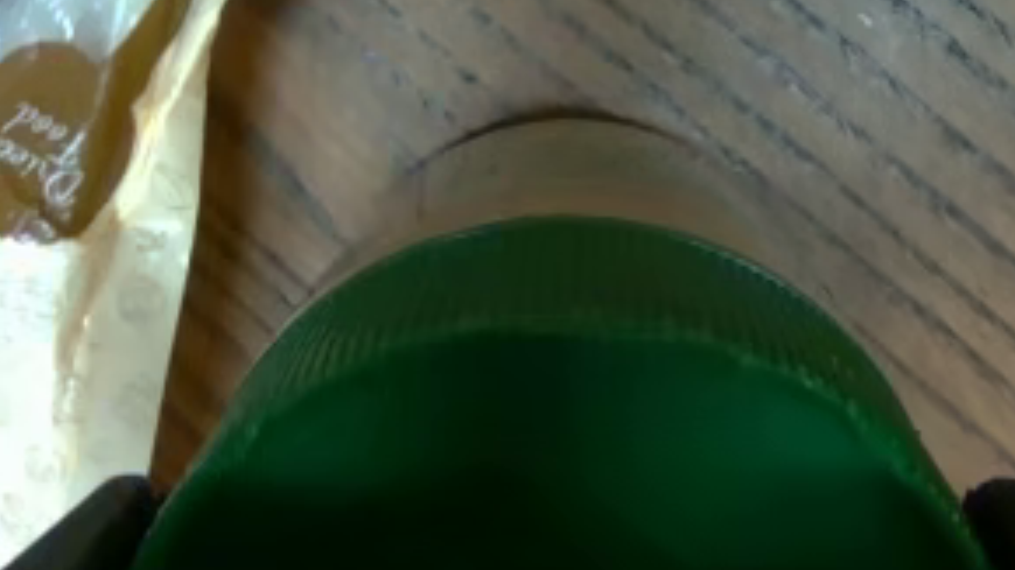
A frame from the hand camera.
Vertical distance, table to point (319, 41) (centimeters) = 0
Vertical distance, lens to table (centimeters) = 16
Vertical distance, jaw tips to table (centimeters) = 7
